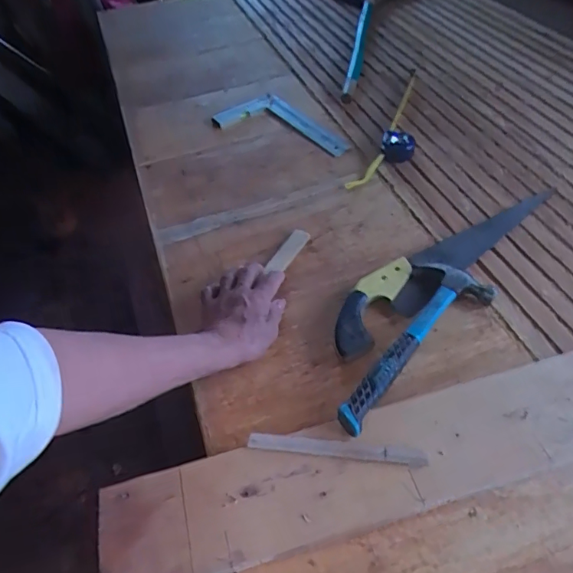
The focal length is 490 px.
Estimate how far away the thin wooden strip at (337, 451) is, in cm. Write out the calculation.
Opposite edges: (248, 438), (428, 459)
True size ≈ 18.3 cm
Apparent size = √((428 - 248)² + (459 - 438)²) = 181 px
Depth = focal length × true size / apparent size = 490 × 18.3 / 181 = 49.5 cm
